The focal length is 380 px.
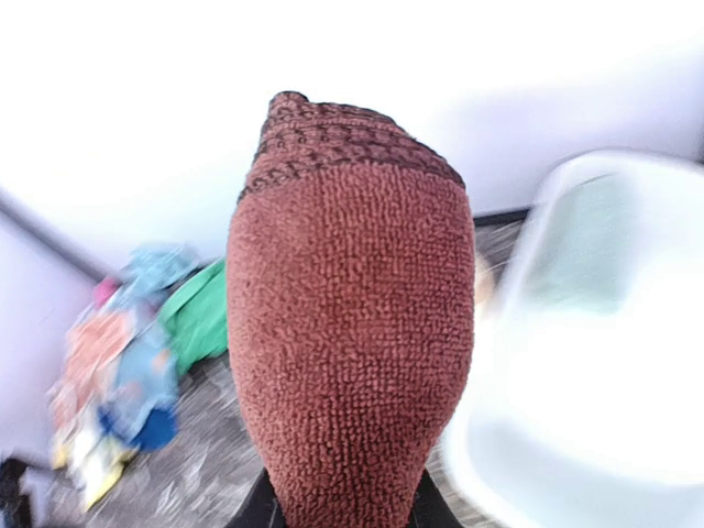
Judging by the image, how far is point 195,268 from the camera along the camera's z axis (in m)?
0.669

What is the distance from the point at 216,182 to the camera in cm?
46.7

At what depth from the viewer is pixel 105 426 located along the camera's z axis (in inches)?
19.59

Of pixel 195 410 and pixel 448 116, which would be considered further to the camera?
pixel 195 410

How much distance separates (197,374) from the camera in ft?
1.701

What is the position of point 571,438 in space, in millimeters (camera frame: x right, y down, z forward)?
(208, 157, 273)

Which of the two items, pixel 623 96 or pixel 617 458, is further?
pixel 623 96

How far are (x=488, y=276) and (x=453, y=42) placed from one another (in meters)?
0.252

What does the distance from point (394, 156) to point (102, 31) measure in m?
0.396

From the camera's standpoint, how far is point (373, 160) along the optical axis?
71 millimetres

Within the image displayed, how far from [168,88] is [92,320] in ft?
1.445

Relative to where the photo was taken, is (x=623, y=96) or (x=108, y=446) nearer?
(x=623, y=96)

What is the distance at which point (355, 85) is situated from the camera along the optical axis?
0.331 metres

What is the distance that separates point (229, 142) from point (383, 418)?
1.339 feet

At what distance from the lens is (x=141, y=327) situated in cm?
56.3

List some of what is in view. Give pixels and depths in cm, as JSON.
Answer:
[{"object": "tub", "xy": [583, 331], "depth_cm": 31.6}, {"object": "maroon towel", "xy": [352, 352], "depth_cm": 6.4}]

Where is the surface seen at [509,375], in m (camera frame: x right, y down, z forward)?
(0.163, 0.107, 0.331)

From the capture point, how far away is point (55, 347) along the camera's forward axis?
71.7cm
